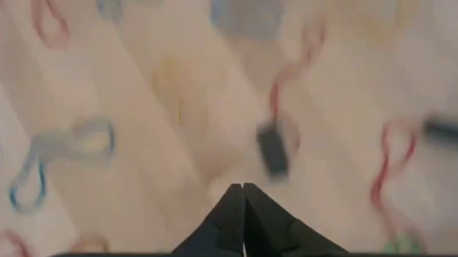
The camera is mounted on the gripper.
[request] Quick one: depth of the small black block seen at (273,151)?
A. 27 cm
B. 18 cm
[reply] A. 27 cm
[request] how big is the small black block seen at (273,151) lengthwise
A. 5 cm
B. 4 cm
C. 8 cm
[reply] A. 5 cm
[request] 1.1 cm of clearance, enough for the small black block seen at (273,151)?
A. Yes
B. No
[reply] B. No
